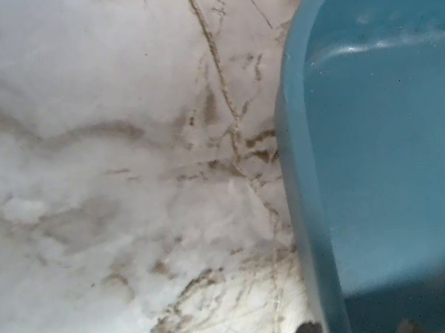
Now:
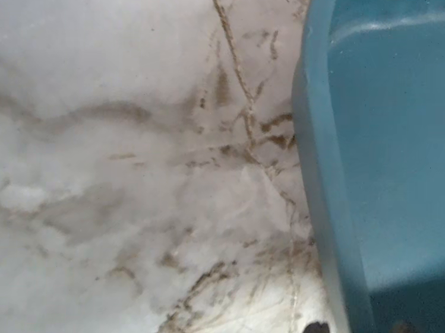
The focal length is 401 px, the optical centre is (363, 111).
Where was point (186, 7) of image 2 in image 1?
[177, 33]
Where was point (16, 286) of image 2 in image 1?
[17, 293]
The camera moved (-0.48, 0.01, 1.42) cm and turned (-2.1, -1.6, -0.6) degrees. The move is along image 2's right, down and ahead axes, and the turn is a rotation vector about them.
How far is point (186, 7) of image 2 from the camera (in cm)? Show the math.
In image 1: (177, 33)
Lens distortion: small, but non-square pixels can throw off triangulation
Estimated depth: about 14.5 cm
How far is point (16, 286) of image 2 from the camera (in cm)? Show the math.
In image 1: (17, 293)
Lens distortion: small, but non-square pixels can throw off triangulation
Estimated depth: about 11.7 cm
